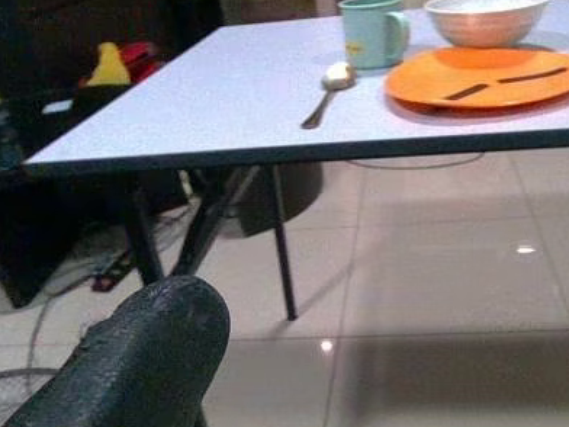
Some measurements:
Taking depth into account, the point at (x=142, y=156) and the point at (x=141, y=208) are 114 mm apart.
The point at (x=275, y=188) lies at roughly 1242 mm from the camera.
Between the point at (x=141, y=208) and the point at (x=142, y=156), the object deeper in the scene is the point at (x=141, y=208).
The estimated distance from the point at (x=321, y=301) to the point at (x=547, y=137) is 967 mm.
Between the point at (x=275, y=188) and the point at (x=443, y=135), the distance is 728 mm.
